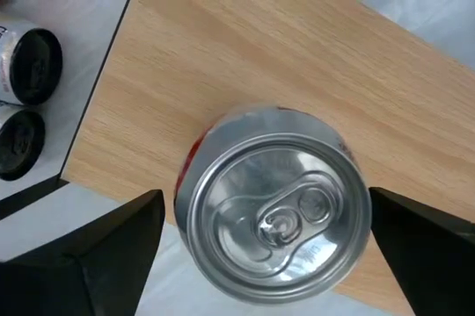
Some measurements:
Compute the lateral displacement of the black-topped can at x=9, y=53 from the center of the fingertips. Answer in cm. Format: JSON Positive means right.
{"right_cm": -14.7}
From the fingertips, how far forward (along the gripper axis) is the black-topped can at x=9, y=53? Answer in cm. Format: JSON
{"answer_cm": 8.5}
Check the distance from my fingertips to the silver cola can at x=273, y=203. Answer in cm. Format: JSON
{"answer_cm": 2.0}
